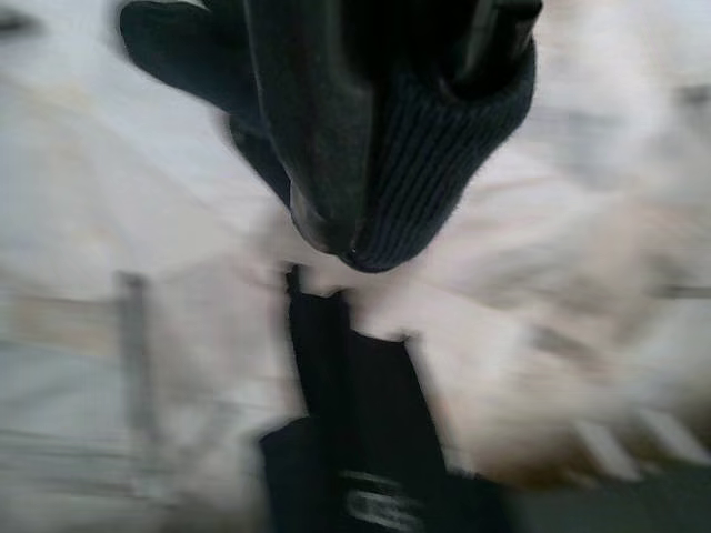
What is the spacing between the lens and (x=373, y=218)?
73mm

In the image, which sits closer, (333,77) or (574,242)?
(333,77)

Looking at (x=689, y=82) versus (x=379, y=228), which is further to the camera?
(x=689, y=82)

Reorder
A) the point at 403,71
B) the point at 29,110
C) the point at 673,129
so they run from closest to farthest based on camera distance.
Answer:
the point at 403,71 → the point at 29,110 → the point at 673,129

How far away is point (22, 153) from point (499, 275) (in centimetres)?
88.5

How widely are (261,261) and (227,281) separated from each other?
80mm

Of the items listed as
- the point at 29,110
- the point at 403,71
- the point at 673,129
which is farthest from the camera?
the point at 673,129

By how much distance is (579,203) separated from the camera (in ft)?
2.761

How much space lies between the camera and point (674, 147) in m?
0.818

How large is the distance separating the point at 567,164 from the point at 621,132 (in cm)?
11.0

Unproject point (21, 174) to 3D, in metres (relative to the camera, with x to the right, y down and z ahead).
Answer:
(-0.567, -0.167, 0.736)

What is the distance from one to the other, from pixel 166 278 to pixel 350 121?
0.833 meters

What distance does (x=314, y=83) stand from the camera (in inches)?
2.81

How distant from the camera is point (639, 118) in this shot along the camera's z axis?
78.8 cm

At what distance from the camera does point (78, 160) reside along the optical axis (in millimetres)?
734

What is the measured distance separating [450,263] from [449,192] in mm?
814

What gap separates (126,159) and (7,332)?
433mm

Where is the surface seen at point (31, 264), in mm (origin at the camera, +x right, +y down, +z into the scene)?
(-591, -16, 792)

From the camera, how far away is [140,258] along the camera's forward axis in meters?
0.805

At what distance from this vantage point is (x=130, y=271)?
2.673 feet

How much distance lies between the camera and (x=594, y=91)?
76.0cm

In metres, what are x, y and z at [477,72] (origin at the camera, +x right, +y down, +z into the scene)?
(0.018, -0.031, 0.067)

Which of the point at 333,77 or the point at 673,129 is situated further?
the point at 673,129
